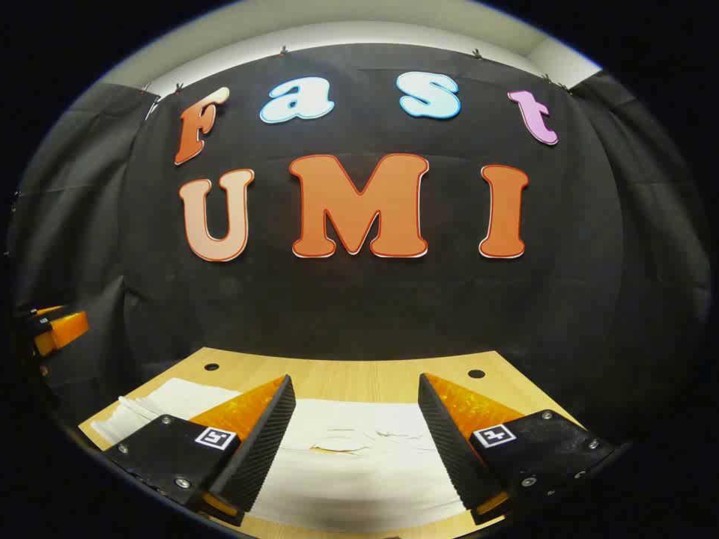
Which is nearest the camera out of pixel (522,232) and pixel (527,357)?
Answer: pixel (522,232)
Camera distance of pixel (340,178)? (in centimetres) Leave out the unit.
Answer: 56.5
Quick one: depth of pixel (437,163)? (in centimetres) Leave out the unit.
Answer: 56.0
